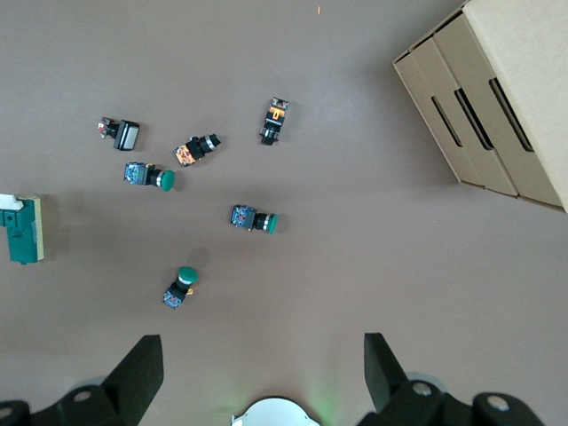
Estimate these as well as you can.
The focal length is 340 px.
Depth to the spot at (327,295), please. 66.3 cm.
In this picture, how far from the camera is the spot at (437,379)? 69.7 cm.
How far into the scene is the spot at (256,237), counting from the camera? 64.1 cm.
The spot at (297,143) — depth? 60.0 cm.
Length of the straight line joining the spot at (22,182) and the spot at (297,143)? 51.2 cm.
